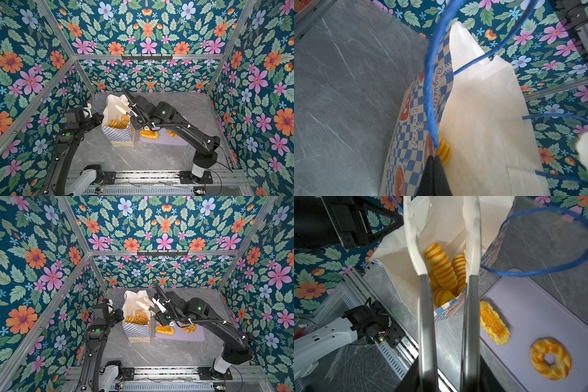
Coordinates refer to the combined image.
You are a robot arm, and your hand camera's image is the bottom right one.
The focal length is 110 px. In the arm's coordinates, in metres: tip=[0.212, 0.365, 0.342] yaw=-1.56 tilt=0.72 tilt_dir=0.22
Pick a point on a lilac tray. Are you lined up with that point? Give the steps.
Lilac tray: at (539, 306)
Spot straight below the gripper: (447, 353)
Gap right in the picture ≈ 0.260 m
Gap up in the picture ≈ 0.064 m
Picture right, in the arm's axes = (cos(yaw), sin(yaw)) = (cos(-1.56), sin(-1.56)) = (0.011, -1.000)
Picture up, in the arm's axes = (-sin(yaw), cos(yaw)) = (1.000, 0.011)
Move = gap right * picture right + gap up * picture up = 0.260 * (0.011, -1.000) + 0.064 * (1.000, 0.011) = (0.067, -0.259) m
Goal = tip + move = (0.212, 0.365) + (0.067, -0.259) = (0.279, 0.106) m
Distance to move = sqrt(0.067^2 + (-0.259)^2) = 0.268 m
Lined up (within 0.02 m)? 0.268 >= 0.02, so no
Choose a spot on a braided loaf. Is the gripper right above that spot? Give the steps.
Braided loaf: at (494, 322)
Spot straight below the gripper: (447, 353)
Gap right in the picture ≈ 0.099 m
Gap up in the picture ≈ 0.017 m
Picture right, in the arm's axes = (cos(yaw), sin(yaw)) = (cos(-1.56), sin(-1.56)) = (0.011, -1.000)
Picture up, in the arm's axes = (-sin(yaw), cos(yaw)) = (1.000, 0.011)
Move = gap right * picture right + gap up * picture up = 0.099 * (0.011, -1.000) + 0.017 * (1.000, 0.011) = (0.018, -0.099) m
Goal = tip + move = (0.212, 0.365) + (0.018, -0.099) = (0.230, 0.266) m
Distance to move = sqrt(0.018^2 + (-0.099)^2) = 0.101 m
Lined up (within 0.02 m)? 0.101 >= 0.02, so no
